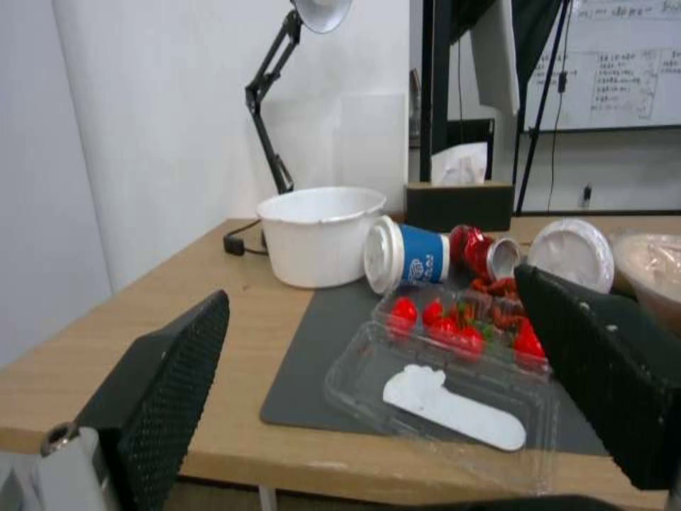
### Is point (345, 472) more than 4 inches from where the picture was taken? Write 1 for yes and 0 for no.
1

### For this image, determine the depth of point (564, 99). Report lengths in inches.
92 inches.

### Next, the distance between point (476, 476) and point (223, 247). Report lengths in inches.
23 inches.

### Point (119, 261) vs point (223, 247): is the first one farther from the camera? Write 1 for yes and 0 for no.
1

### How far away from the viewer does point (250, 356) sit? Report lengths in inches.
16 inches.

